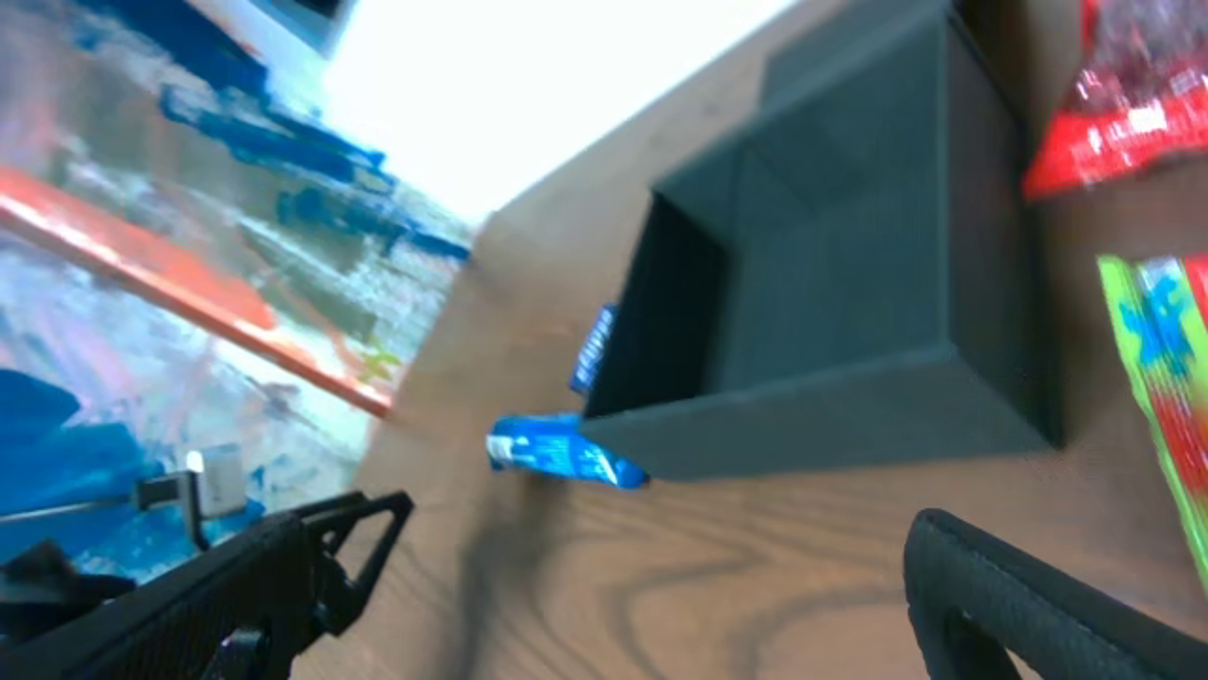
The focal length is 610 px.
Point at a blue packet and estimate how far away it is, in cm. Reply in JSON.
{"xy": [535, 442], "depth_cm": 44.6}
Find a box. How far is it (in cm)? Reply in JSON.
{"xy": [827, 340], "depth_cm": 32.8}
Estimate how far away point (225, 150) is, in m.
0.932
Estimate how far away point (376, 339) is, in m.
1.032
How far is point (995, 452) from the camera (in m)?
0.230
